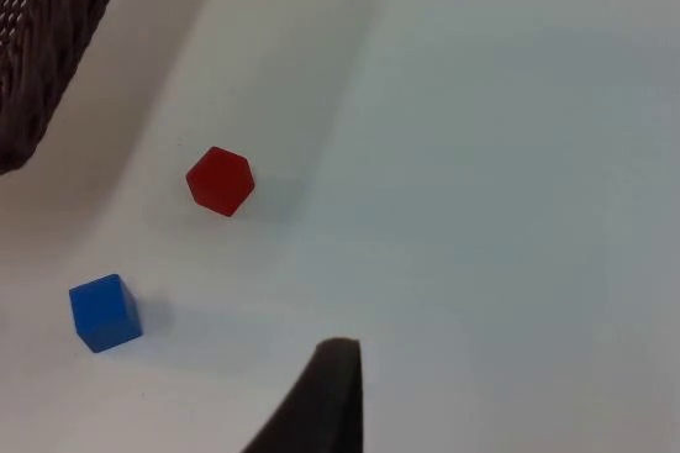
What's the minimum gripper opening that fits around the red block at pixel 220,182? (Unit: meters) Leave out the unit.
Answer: 0.039
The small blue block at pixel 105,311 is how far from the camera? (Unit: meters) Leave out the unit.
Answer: 0.417
